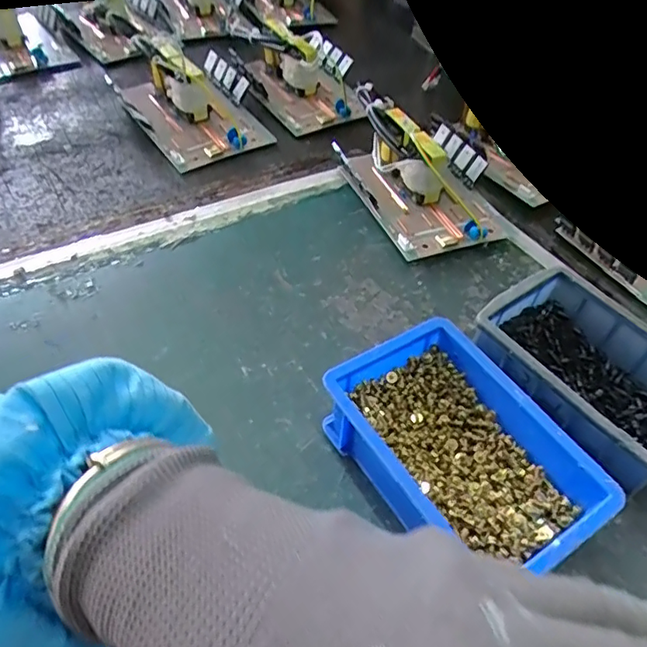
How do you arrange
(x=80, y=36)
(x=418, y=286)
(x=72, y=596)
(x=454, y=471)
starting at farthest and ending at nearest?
(x=80, y=36), (x=418, y=286), (x=454, y=471), (x=72, y=596)

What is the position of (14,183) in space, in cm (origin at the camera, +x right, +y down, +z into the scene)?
(-29.1, -13.2, 50.8)

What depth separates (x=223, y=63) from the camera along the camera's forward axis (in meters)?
0.653

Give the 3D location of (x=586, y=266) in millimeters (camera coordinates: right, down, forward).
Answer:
(241, -52, 493)

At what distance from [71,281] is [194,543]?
13.43 inches

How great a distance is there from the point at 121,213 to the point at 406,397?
31.9 centimetres

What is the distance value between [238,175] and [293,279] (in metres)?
0.166

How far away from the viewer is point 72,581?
138 mm

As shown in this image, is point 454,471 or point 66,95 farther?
point 66,95

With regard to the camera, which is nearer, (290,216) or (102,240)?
(102,240)

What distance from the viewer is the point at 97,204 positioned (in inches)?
19.74

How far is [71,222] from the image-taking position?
48.0 cm

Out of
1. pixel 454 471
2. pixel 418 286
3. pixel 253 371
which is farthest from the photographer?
pixel 418 286

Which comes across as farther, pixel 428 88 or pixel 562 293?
pixel 428 88

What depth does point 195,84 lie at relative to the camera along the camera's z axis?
1.895ft

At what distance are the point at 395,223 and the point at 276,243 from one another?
109 millimetres

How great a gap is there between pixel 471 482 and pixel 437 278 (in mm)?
201

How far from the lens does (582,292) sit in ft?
1.279

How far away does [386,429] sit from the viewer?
320mm

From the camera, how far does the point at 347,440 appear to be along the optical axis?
0.333m

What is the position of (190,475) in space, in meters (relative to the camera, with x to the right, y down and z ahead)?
(-0.040, 0.045, 0.160)

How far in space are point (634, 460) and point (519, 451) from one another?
60 mm

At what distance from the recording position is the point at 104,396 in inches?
7.45
